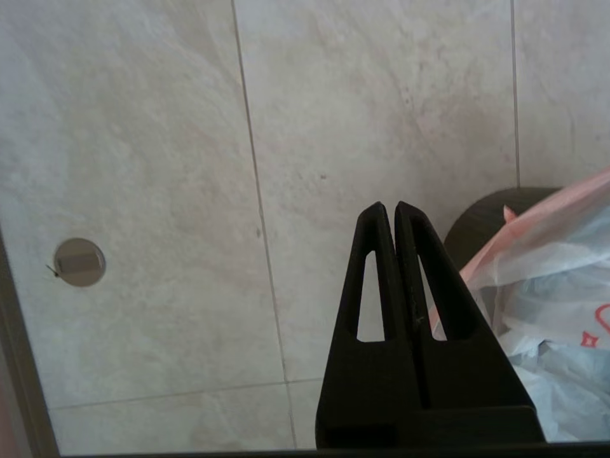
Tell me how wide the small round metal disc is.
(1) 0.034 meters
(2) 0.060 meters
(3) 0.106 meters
2
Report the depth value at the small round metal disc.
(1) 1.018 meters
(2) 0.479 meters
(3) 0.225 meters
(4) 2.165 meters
2
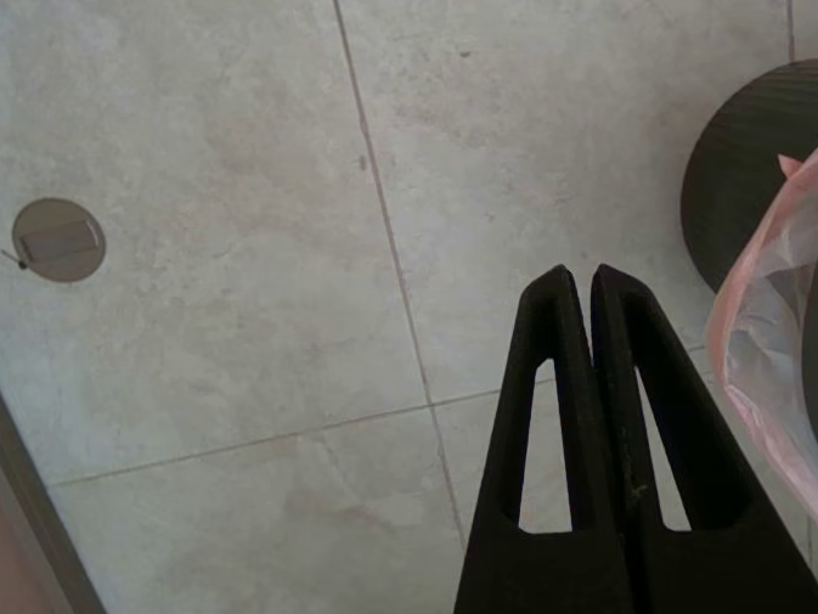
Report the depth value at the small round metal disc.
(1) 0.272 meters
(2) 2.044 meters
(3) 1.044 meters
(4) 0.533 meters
4
